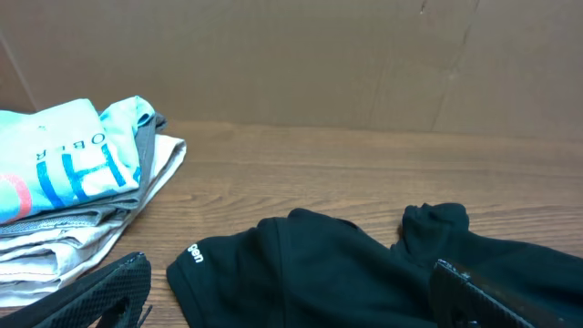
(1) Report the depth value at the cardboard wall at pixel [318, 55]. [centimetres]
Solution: 54.1 centimetres
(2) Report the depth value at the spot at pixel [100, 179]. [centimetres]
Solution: 27.9 centimetres
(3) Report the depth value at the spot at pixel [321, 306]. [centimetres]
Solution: 20.2 centimetres
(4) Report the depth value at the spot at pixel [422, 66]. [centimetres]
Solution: 56.4 centimetres
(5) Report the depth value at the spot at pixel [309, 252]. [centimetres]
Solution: 22.2 centimetres
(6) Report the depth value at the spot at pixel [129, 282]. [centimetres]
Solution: 8.4 centimetres
